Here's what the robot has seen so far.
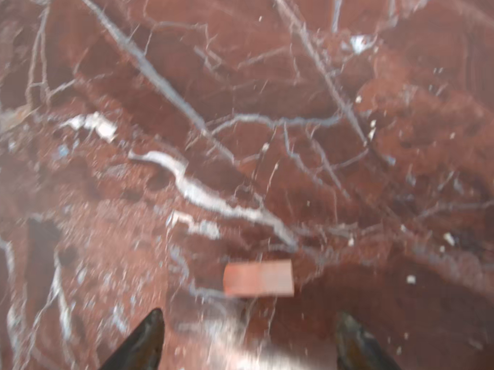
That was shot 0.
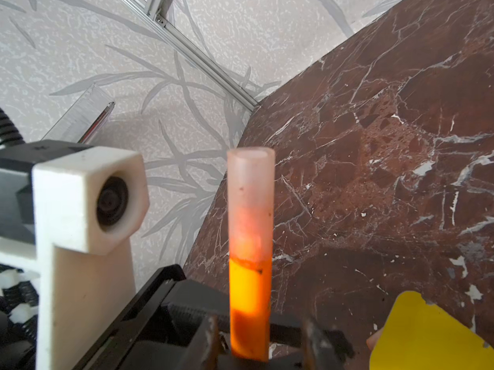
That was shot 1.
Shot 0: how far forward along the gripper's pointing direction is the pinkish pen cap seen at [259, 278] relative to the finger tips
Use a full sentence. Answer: Along the gripper's pointing direction, the pinkish pen cap seen at [259, 278] lies ahead of the fingertips by 3 cm.
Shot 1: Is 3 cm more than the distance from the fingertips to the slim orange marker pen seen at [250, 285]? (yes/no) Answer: yes
